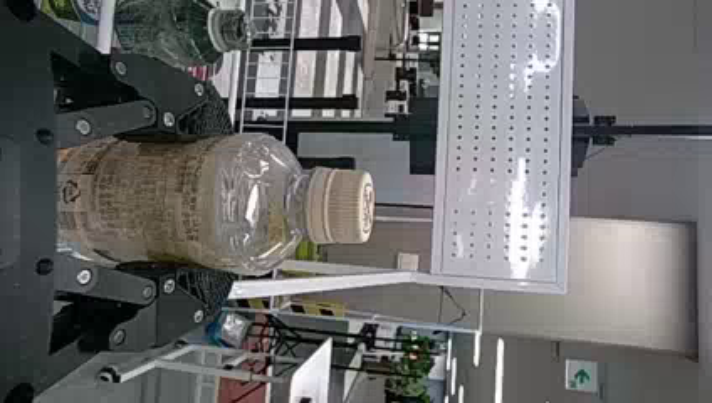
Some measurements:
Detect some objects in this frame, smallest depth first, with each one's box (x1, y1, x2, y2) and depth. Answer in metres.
- white perforated metal panel: [432, 0, 573, 292], 0.532 m
- green exit sign: [566, 359, 599, 393], 2.716 m

